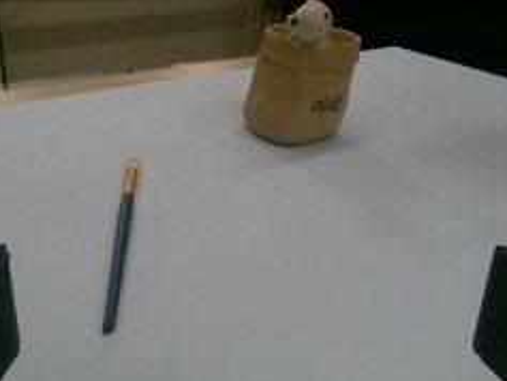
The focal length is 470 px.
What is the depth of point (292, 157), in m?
0.356
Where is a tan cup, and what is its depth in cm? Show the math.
Pixel: (296, 103)
Edges: (286, 145), (310, 45)
Size in the image = sqrt((310 - 286)^2 + (145 - 45)^2) = 103 px
True size ≈ 7.3 cm
Depth = focal length * true size / size in the image = 470 * 7.3 / 103 = 33.3 cm
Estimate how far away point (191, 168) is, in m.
0.330
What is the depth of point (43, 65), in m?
1.525
